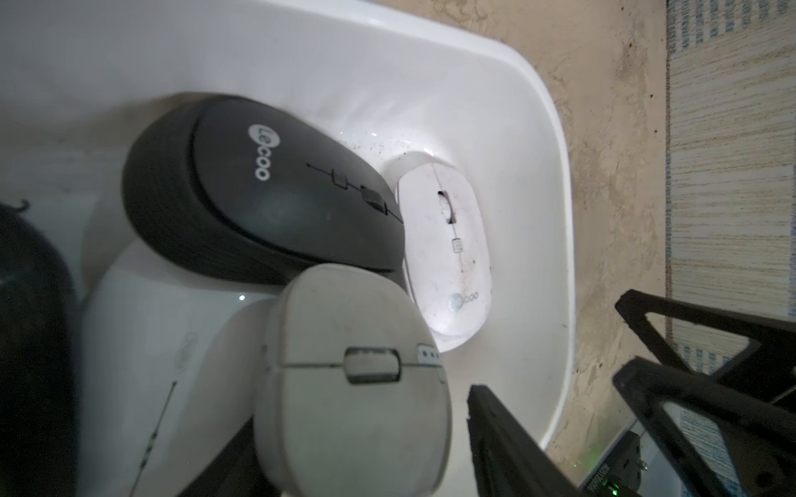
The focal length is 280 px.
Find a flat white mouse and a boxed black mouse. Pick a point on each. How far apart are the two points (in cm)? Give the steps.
Flat white mouse: pixel (448, 249), depth ~ 13.8 cm
Boxed black mouse: pixel (258, 189), depth ~ 7.6 cm
Difference across the image ~ 6.8 cm
Depth difference = 13.8 - 7.6 = 6.2 cm
Straight-line distance = sqrt(difference across the image**2 + depth difference**2) = sqrt(6.8**2 + 6.2**2) = 9.2 cm
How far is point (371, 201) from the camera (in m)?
0.11
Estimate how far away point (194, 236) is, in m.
0.07
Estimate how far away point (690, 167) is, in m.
0.43
